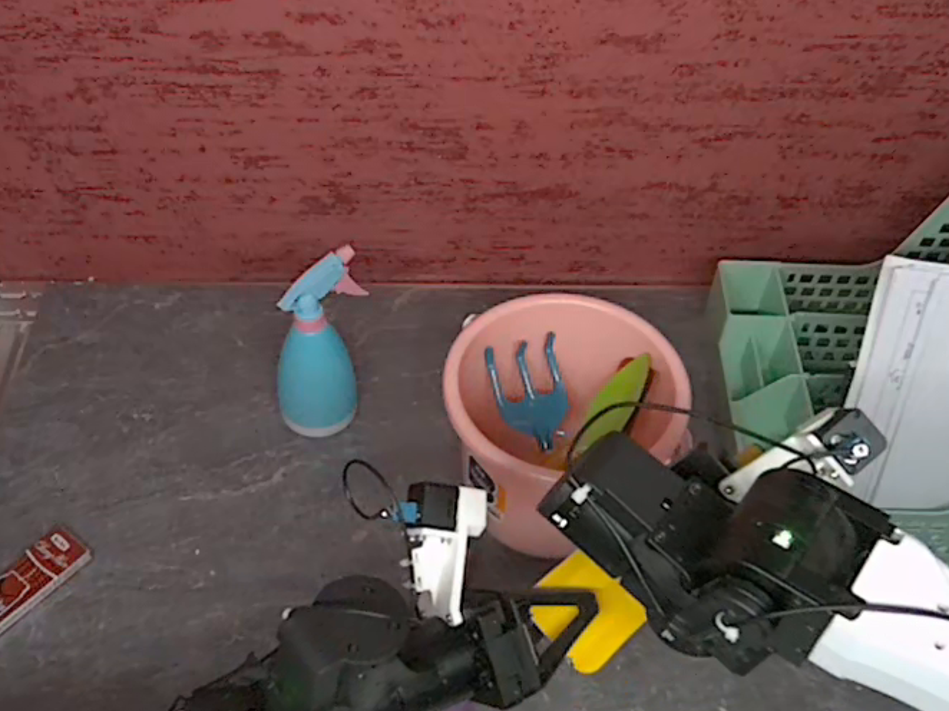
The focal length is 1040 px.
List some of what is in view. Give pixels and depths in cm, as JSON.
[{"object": "teal spray bottle pink trigger", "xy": [318, 377], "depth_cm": 106.0}]
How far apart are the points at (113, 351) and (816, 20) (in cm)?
81.2
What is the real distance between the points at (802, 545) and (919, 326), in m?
0.469
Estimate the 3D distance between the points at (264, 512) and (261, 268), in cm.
33.8
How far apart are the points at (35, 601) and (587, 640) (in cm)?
53.7
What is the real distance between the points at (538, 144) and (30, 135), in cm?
53.9
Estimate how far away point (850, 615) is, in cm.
46.5
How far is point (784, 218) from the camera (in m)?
1.191
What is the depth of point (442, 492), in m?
0.690
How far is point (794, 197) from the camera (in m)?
1.169
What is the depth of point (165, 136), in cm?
110.4
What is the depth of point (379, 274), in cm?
125.9
